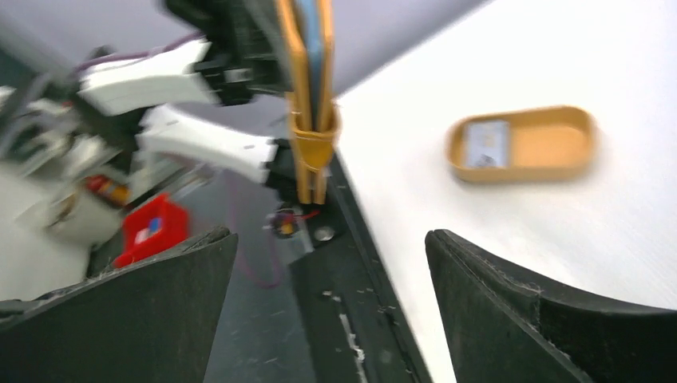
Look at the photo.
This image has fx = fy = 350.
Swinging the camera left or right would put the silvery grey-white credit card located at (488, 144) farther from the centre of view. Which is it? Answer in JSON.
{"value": "left"}
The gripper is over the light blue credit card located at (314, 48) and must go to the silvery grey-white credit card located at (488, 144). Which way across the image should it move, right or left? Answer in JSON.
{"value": "right"}
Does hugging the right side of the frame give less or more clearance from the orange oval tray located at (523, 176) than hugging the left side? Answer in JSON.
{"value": "less"}
